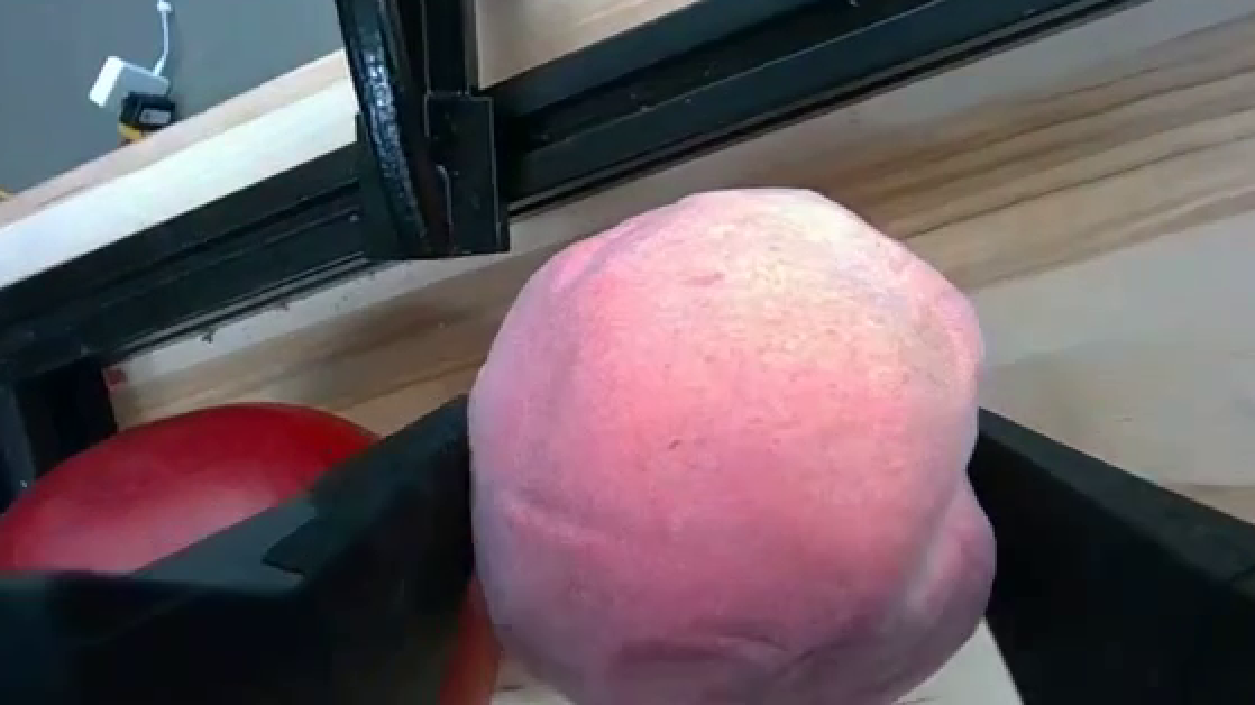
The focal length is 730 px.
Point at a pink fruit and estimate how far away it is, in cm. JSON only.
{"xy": [737, 544], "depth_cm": 7.0}
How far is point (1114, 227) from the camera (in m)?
0.12
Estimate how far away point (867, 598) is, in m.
0.07
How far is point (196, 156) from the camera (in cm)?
15.5
